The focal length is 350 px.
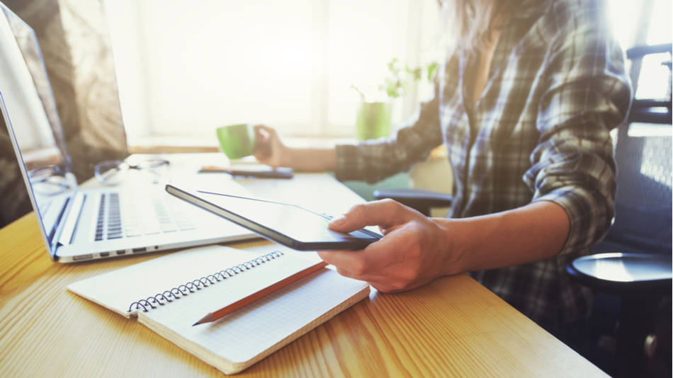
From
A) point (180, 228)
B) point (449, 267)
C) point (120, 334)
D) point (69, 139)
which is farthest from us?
point (69, 139)

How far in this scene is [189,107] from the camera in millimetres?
1652

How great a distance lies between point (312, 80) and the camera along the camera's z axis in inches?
68.6

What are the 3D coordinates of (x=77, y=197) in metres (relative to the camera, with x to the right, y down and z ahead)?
(-0.53, 0.02, 0.73)

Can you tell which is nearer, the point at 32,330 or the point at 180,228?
the point at 32,330

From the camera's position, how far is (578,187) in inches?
21.0

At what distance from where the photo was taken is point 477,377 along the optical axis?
28 centimetres

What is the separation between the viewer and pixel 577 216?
0.51 m

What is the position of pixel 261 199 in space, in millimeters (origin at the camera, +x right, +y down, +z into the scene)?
(-93, 13, 439)

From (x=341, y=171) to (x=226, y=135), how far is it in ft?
1.14

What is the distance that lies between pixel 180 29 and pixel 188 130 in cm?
44

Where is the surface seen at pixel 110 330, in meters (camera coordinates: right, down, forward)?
(-0.20, 0.13, 0.32)

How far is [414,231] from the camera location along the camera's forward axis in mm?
375

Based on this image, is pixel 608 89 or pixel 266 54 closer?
pixel 608 89

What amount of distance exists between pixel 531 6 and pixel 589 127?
1.01 feet

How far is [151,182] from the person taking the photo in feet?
2.87

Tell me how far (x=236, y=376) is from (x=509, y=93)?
2.44 feet

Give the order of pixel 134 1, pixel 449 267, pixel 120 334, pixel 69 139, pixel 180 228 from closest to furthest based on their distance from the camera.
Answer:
pixel 120 334
pixel 449 267
pixel 180 228
pixel 69 139
pixel 134 1

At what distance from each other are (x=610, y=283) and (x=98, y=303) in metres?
0.62

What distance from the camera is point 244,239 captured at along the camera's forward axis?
0.52 metres

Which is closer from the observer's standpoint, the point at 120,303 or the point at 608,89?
the point at 120,303

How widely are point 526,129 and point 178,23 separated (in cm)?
149

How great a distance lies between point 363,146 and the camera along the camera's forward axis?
1090mm
